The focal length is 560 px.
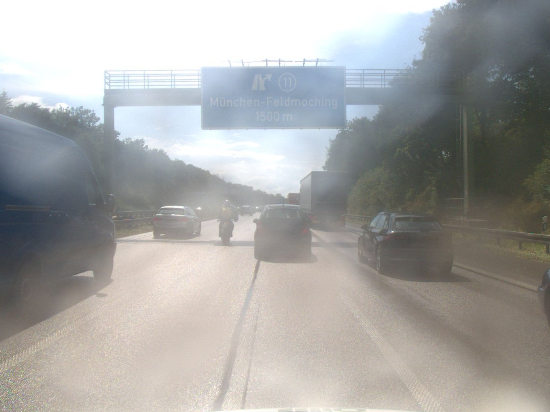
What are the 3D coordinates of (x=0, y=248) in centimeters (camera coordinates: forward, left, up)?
(692, 336, -50)

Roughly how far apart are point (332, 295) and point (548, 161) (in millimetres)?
21766

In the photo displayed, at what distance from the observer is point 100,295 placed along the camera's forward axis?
9.62m

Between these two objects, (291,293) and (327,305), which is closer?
(327,305)

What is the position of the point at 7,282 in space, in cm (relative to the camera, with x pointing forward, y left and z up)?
(717, 339, -93)

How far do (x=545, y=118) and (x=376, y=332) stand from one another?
29292 millimetres

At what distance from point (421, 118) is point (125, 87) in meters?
21.2

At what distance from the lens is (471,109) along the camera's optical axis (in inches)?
1501

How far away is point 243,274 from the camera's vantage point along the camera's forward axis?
12.6 meters

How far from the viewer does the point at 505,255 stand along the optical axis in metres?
18.6

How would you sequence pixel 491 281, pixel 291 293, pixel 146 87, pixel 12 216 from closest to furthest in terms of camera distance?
pixel 12 216 → pixel 291 293 → pixel 491 281 → pixel 146 87

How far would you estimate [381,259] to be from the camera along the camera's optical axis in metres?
13.2

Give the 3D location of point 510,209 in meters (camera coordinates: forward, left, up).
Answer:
(28.39, -12.22, -0.19)

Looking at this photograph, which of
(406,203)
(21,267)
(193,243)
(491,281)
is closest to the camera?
(21,267)

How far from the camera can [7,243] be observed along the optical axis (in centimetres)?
706

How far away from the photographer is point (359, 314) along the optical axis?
7.97 m

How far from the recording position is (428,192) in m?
49.8

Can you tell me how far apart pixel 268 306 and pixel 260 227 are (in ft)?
25.1

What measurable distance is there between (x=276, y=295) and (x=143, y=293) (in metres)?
2.34

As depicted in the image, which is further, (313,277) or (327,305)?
(313,277)

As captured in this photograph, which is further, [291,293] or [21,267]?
[291,293]

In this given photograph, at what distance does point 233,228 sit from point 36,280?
1483cm

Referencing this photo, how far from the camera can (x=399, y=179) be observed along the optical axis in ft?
207
